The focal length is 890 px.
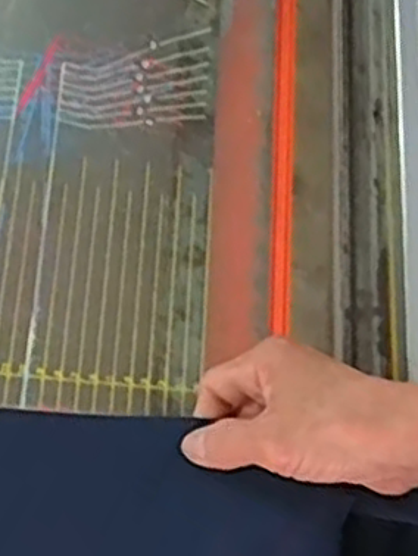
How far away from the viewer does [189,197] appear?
55.3 centimetres

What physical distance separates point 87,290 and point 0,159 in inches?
3.98

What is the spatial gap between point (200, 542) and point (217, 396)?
75mm

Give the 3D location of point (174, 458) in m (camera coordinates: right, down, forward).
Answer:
(-0.019, 0.096, 0.486)

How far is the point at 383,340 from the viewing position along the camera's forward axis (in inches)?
21.04

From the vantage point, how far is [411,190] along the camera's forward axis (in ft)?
1.832

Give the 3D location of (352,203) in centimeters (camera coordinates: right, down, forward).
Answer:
(8.8, -4.7, 55.8)

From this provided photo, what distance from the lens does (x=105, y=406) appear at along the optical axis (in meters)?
0.506

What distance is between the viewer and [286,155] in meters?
0.867

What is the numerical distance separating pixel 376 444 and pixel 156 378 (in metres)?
0.143

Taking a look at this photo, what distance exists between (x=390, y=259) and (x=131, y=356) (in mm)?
167

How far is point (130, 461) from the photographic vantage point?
0.488 meters

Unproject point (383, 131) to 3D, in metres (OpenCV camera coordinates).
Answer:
(0.112, -0.094, 0.575)

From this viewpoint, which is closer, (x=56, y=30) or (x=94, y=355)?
(x=94, y=355)

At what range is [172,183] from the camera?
0.556 m

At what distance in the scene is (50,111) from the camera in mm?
554

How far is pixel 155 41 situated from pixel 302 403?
0.273 metres

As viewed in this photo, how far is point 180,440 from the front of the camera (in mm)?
486

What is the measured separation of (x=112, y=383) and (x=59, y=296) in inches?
2.36
